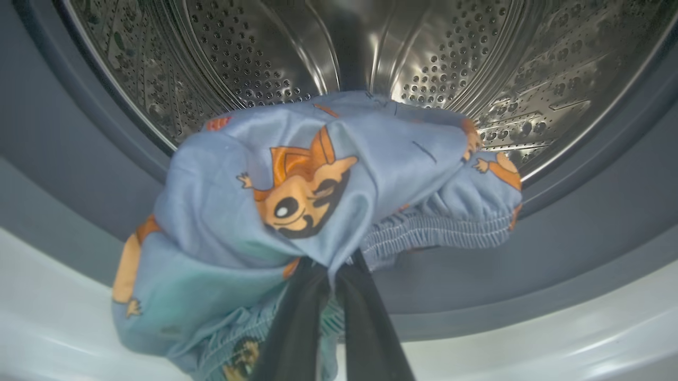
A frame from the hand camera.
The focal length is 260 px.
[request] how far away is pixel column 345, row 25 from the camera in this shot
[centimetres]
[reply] 33.7 centimetres
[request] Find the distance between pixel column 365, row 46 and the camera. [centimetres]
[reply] 35.2 centimetres
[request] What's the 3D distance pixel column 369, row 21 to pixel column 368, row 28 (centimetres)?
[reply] 0.8 centimetres
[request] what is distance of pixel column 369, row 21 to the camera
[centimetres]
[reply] 33.5 centimetres
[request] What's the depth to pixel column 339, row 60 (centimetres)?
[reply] 36.3 centimetres
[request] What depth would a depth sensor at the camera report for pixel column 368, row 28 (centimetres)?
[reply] 34.0 centimetres
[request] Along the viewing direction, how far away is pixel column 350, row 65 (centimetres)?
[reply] 36.6 centimetres
